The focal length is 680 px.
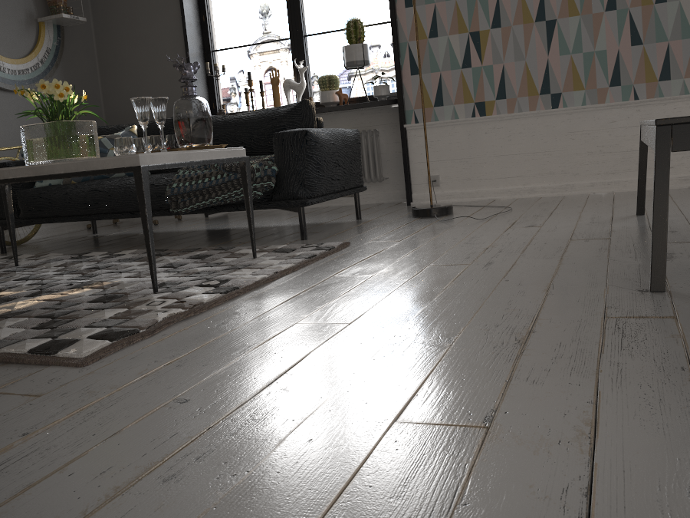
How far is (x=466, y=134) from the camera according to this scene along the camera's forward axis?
4.81 meters

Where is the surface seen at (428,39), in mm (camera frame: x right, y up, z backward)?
(605, 1580, -4779)

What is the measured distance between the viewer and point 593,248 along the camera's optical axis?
2.53 meters

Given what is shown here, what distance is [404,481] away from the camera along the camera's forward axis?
945mm

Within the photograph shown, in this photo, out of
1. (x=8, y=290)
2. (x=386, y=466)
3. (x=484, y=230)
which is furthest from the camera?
(x=484, y=230)

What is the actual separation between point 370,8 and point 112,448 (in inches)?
1482

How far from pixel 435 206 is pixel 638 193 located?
1.23 m

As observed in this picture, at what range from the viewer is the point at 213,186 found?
363 centimetres

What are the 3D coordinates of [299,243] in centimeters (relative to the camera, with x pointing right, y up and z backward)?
(-23, 8, -350)

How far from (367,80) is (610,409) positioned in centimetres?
3721

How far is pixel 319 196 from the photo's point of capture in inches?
147

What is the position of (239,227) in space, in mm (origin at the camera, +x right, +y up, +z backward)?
(-713, 214, -4604)

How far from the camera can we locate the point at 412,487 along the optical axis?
0.93 metres

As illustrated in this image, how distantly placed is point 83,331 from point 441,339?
0.98 meters

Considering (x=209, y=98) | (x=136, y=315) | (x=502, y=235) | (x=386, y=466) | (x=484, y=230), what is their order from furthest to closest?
1. (x=209, y=98)
2. (x=484, y=230)
3. (x=502, y=235)
4. (x=136, y=315)
5. (x=386, y=466)

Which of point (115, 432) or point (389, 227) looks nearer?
point (115, 432)

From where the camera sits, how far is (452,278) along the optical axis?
7.33ft

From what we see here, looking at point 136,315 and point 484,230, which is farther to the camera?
point 484,230

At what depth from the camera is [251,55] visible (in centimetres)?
3929

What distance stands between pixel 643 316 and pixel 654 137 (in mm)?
618

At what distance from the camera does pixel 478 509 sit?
0.86 m

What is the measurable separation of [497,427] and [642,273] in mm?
1172

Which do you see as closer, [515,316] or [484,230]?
[515,316]
